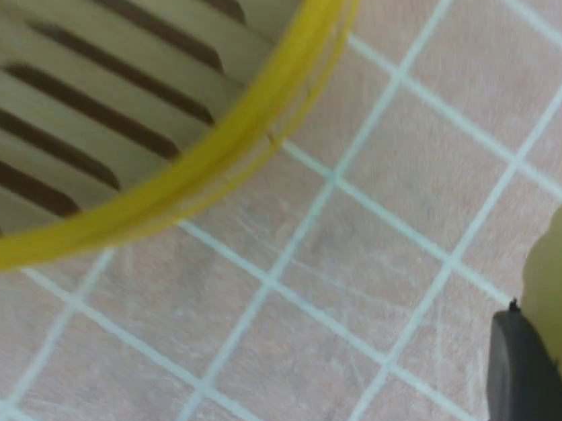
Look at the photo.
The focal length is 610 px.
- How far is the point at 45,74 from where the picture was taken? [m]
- 0.178 m.
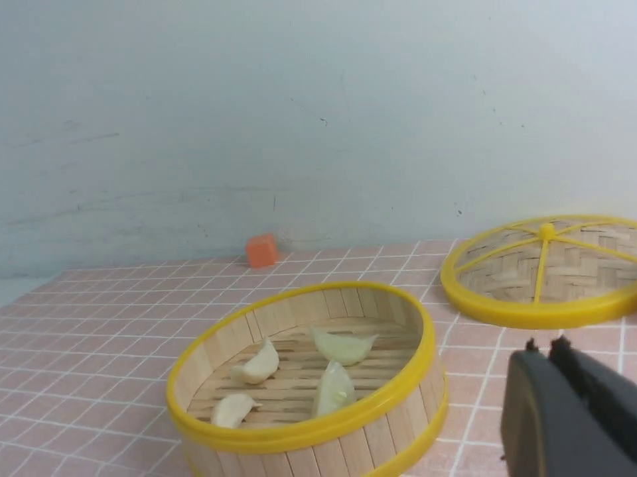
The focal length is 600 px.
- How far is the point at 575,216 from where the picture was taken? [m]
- 0.671 m.
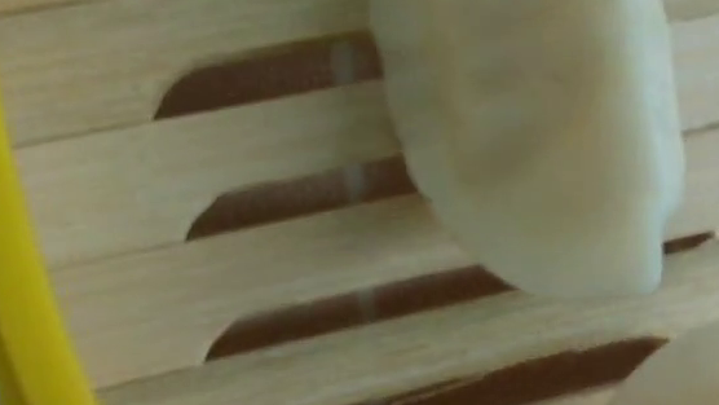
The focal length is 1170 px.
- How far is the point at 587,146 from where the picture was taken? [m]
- 0.121 m.
